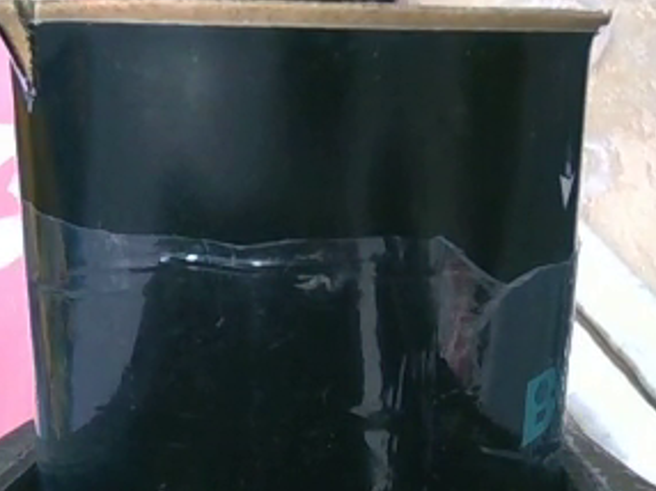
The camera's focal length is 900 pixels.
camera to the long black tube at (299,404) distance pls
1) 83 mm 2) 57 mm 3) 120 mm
1
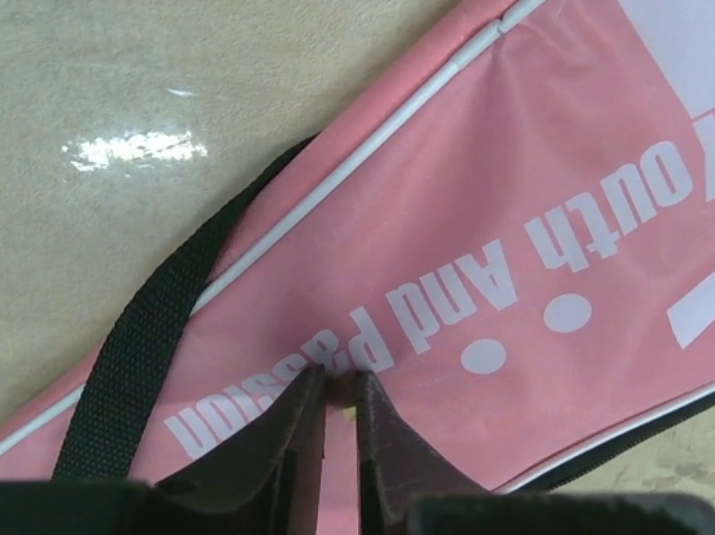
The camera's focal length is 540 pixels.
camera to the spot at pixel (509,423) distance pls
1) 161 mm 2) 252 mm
1
